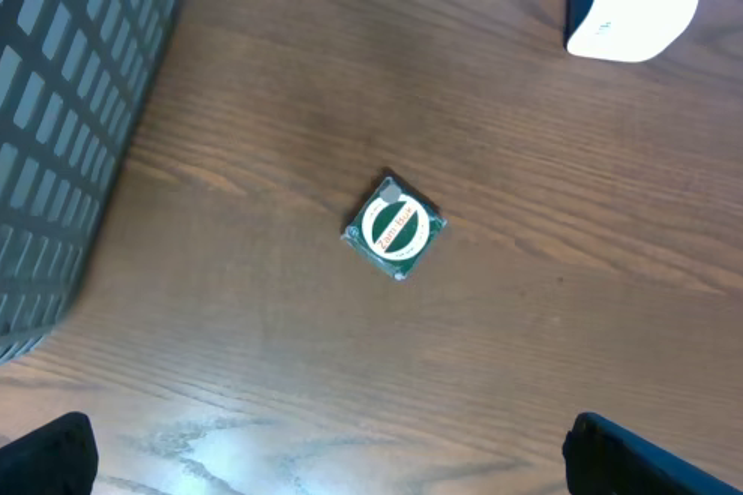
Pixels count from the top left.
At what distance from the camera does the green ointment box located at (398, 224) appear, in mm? Around 405 millimetres
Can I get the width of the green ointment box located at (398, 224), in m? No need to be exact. Around 0.06 metres
